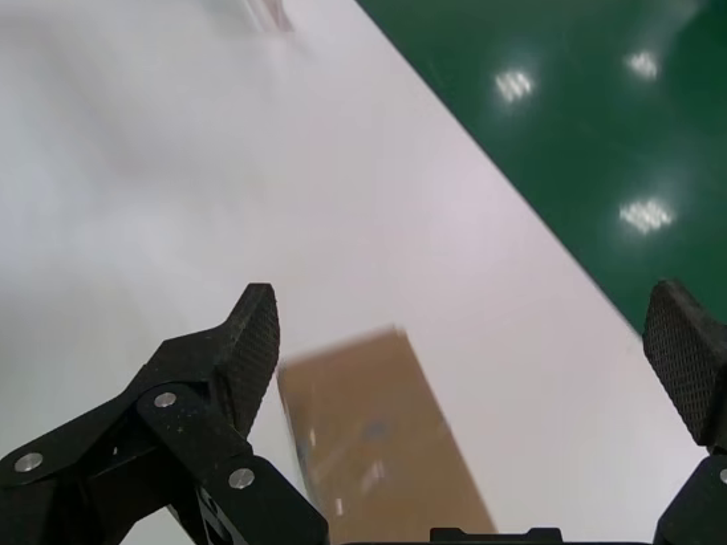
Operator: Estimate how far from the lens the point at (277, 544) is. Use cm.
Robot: Its depth is about 7.4 cm.
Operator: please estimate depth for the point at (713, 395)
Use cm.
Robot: That's 10.9 cm.
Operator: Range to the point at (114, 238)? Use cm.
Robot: 55.9 cm from the camera.
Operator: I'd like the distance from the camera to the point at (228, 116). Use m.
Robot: Depth: 0.660 m.
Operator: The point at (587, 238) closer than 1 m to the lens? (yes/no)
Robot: no
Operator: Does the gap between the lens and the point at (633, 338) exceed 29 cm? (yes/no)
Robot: yes
